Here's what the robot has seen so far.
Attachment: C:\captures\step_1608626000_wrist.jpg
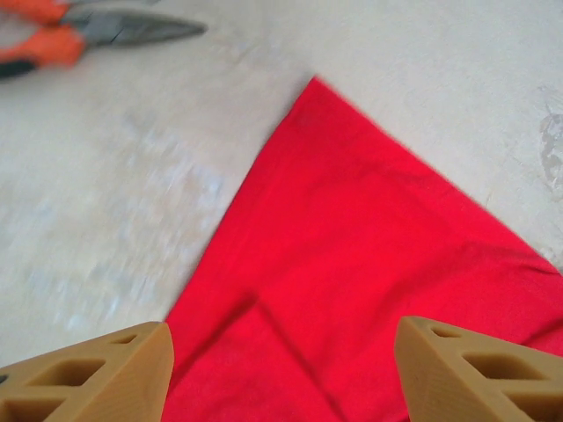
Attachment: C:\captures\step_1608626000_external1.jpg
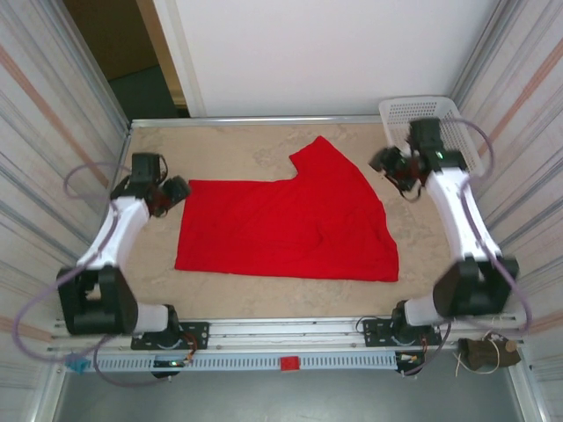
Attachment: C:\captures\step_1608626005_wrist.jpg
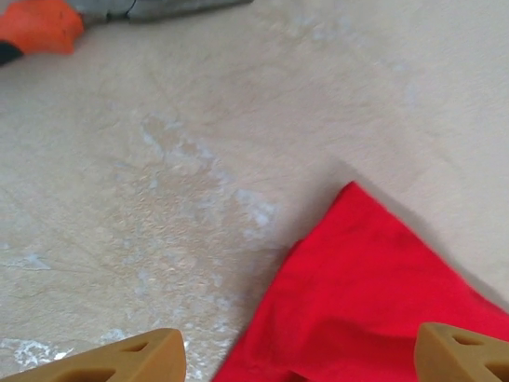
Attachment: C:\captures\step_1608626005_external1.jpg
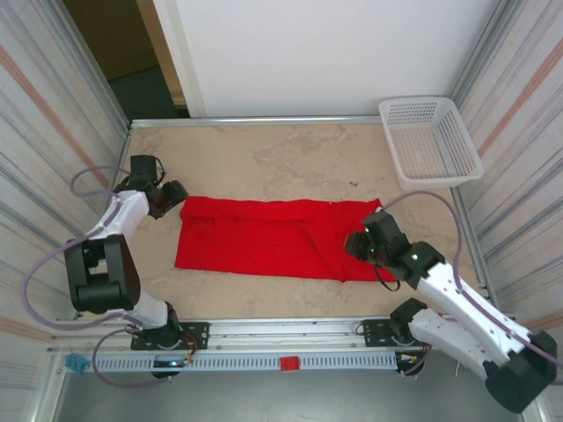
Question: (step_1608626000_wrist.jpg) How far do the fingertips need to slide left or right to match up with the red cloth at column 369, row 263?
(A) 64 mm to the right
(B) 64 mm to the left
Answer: (A) 64 mm to the right

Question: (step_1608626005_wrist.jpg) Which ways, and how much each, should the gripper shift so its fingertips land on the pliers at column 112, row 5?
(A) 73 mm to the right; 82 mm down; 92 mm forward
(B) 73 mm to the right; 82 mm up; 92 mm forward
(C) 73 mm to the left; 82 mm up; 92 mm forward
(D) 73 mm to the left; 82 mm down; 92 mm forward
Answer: (C) 73 mm to the left; 82 mm up; 92 mm forward

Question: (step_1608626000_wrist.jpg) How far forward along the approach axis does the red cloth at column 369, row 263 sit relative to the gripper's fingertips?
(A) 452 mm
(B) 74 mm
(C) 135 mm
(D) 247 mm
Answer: (C) 135 mm

